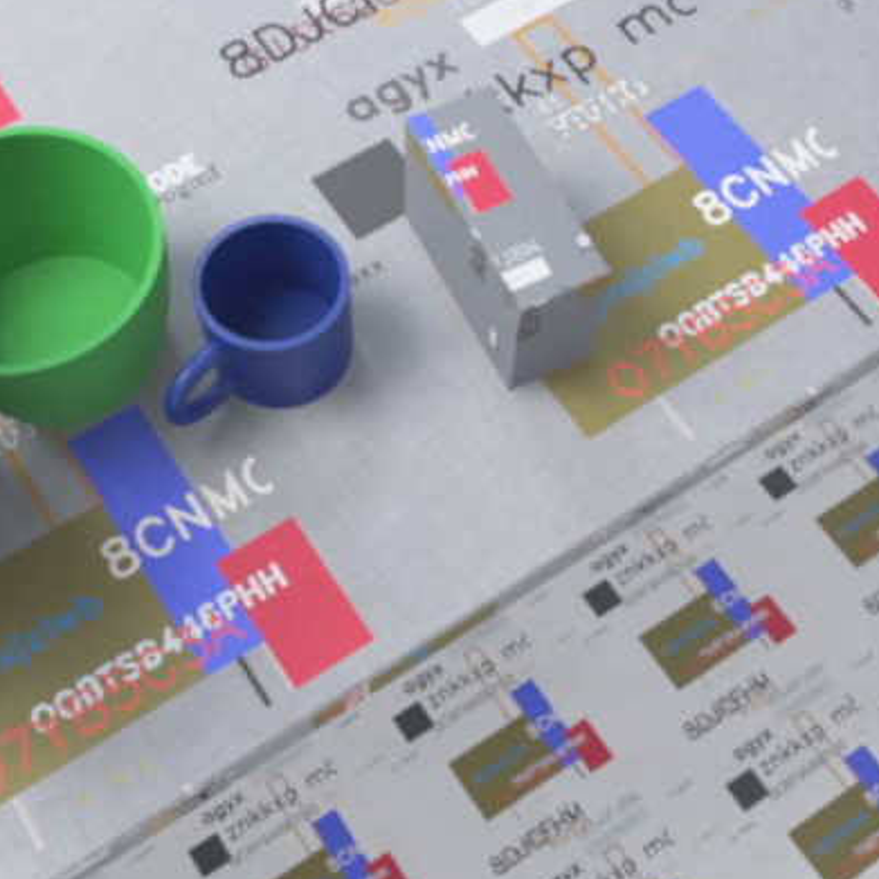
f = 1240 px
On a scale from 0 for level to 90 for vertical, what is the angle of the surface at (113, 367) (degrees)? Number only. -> 82
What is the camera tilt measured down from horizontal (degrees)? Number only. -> 65
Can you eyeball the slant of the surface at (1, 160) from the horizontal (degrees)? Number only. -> 86
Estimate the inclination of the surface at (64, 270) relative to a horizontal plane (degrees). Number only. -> 0
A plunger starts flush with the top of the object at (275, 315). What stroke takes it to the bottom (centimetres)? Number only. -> 5.6
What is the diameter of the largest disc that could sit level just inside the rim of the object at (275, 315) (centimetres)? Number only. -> 6.4
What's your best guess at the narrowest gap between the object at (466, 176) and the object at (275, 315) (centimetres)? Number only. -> 5.2
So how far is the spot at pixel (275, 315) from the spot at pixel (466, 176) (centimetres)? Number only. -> 12.1
